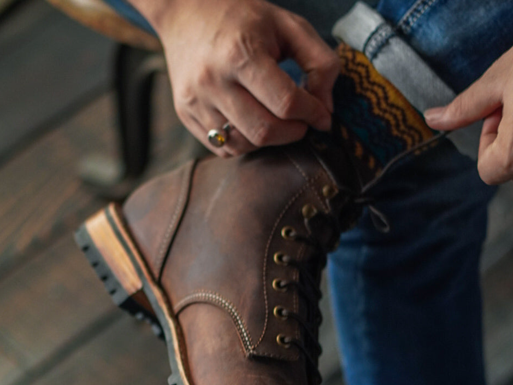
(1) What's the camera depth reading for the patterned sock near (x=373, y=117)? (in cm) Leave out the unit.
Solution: 78.6
